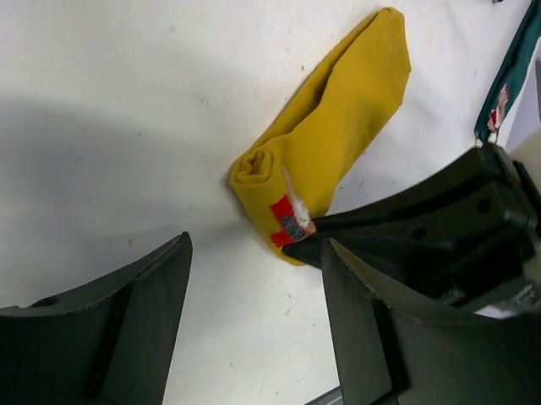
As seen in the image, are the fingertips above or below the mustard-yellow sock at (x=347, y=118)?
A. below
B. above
A
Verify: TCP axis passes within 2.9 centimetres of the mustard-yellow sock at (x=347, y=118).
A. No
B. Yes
A
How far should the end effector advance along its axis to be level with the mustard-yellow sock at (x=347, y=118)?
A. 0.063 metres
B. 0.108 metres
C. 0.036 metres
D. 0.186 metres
B
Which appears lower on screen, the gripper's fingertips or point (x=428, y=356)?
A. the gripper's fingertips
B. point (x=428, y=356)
B
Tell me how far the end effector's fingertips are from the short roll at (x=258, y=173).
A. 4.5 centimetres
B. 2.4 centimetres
A
